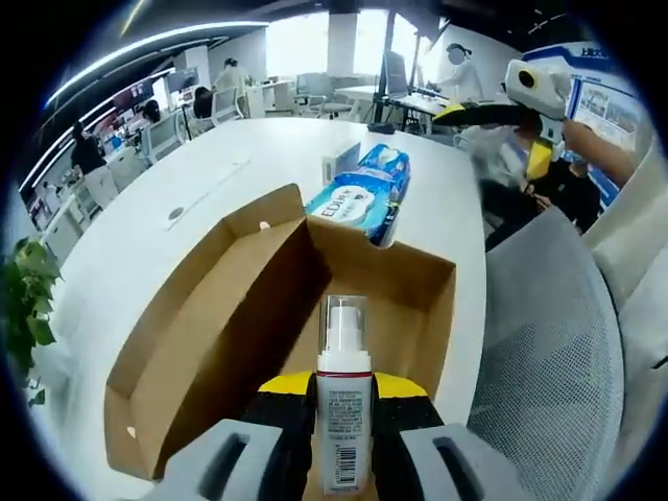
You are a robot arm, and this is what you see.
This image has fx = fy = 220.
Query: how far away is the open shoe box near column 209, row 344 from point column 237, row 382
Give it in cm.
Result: approx 5.5 cm
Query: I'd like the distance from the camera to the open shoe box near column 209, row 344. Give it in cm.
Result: I'd say 13.2 cm.
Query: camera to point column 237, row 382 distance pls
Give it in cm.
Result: Roughly 16.2 cm.
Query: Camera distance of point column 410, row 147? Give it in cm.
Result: Around 57.2 cm.
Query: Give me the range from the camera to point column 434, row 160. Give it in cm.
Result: Somewhere near 52.9 cm.
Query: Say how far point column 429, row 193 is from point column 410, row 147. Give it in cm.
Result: Around 27.0 cm, point to point.
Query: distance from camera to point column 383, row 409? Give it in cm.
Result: 7.2 cm from the camera.
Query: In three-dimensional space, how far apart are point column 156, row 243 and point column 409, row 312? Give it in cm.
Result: Around 46.2 cm.
